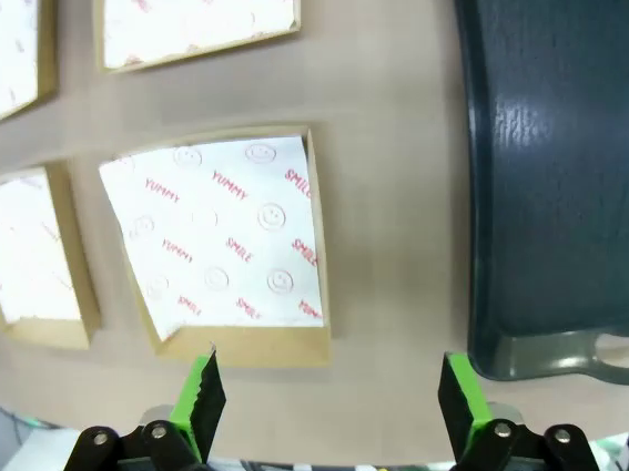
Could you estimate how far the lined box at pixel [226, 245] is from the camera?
The lined box at pixel [226, 245] sits about 26.6 centimeters away.
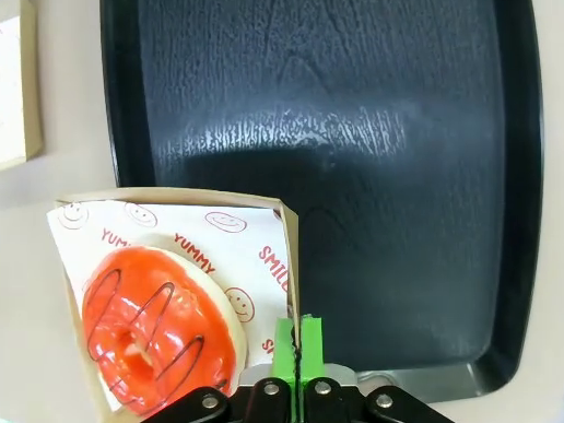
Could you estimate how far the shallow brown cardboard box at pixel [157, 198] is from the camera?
The shallow brown cardboard box at pixel [157, 198] sits about 15.6 centimeters away.
